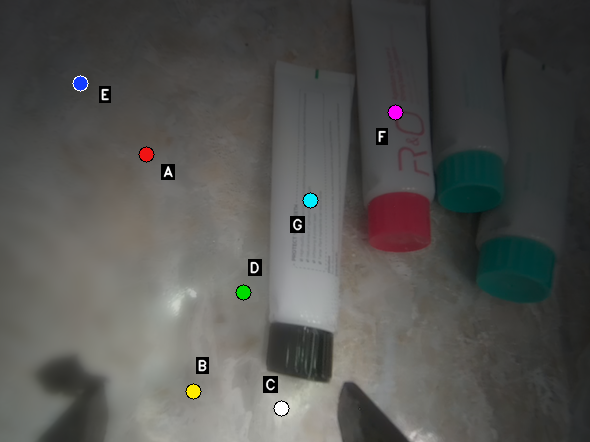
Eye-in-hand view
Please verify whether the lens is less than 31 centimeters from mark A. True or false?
True.
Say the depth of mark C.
14 centimeters.
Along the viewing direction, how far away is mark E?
15 centimeters.
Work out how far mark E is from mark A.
5 centimeters.
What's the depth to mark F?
18 centimeters.
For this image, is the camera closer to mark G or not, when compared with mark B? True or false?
False.
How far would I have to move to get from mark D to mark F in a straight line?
12 centimeters.
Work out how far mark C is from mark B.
4 centimeters.
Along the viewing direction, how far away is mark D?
15 centimeters.
